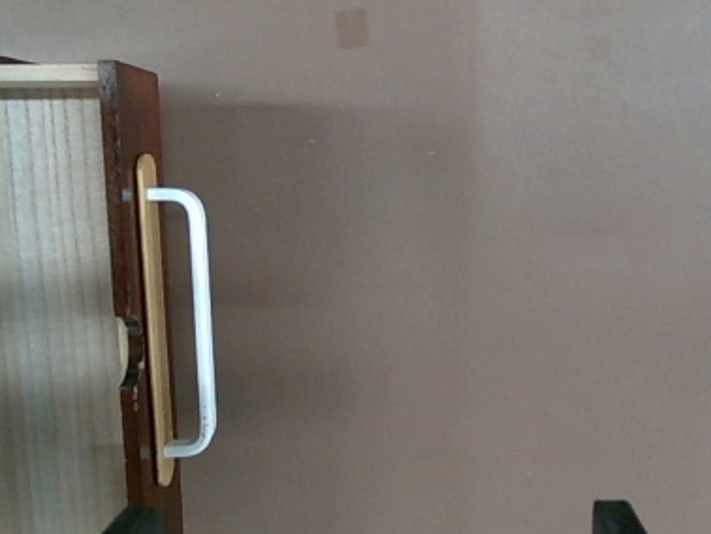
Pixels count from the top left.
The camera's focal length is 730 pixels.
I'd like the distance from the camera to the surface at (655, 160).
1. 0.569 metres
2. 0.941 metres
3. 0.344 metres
1. 0.569 metres
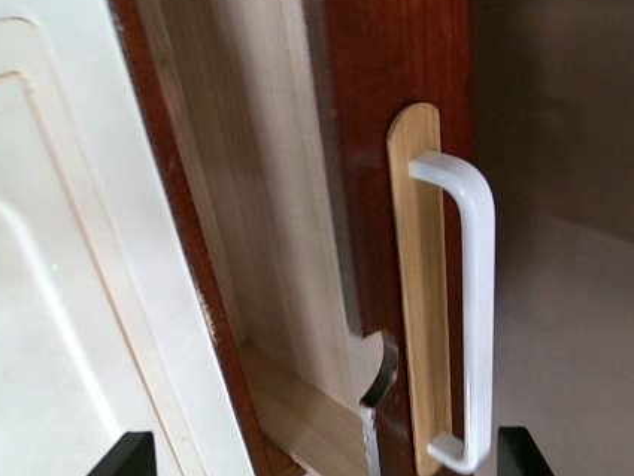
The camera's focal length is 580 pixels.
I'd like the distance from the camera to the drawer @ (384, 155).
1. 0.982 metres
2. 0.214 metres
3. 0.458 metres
2. 0.214 metres
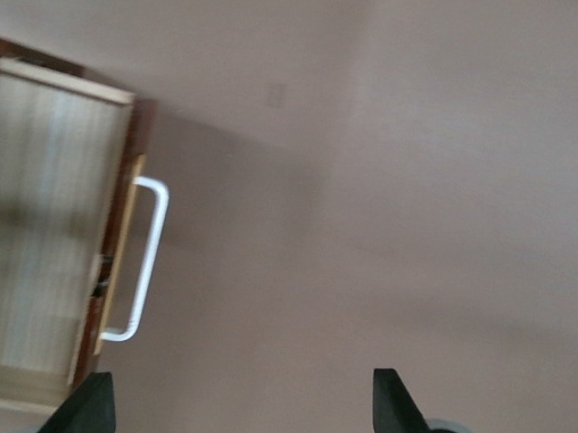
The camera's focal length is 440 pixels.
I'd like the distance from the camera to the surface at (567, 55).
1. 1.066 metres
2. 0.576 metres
2. 0.576 metres
